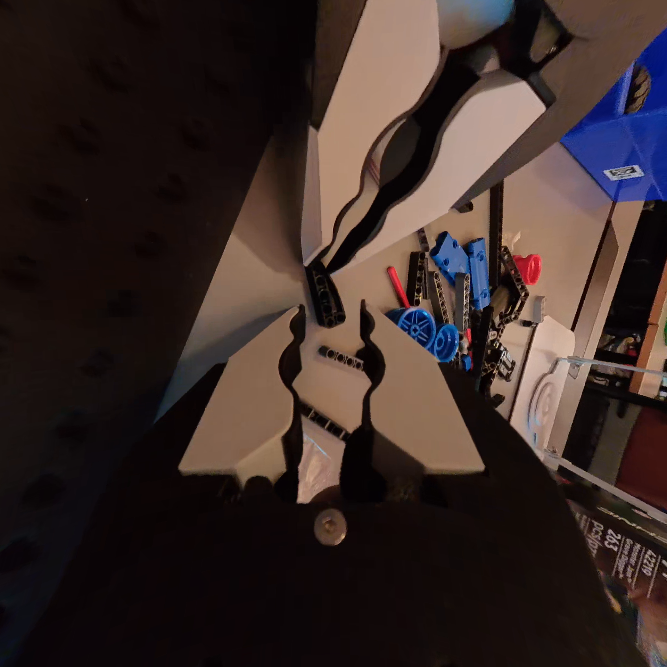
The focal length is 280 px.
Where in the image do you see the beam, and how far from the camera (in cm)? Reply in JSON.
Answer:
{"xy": [324, 295], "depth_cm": 15.6}

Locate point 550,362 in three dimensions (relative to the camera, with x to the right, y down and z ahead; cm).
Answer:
(30.6, 4.1, 39.4)

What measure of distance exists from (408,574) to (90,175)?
0.420ft

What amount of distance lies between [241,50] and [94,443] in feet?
0.496

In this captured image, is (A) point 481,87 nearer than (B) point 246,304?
Yes

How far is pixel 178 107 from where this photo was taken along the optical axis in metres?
0.095

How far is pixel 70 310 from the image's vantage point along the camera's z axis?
0.288 feet

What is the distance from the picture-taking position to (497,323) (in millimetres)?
268

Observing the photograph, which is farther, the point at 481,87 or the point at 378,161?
the point at 378,161

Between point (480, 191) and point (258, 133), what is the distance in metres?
0.095

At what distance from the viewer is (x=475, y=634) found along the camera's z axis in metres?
0.039

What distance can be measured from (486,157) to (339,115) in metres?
0.056

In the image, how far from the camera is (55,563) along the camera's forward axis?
98mm

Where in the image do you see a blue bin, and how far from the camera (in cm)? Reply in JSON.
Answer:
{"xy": [622, 144], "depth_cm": 28.5}

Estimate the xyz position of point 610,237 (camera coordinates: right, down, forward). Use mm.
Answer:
(460, -160, 466)

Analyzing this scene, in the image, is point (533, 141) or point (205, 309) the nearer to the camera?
point (533, 141)

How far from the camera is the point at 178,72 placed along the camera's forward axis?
9.3cm

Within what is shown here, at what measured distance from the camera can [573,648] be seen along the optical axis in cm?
3.8

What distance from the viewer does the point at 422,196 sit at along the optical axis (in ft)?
0.367
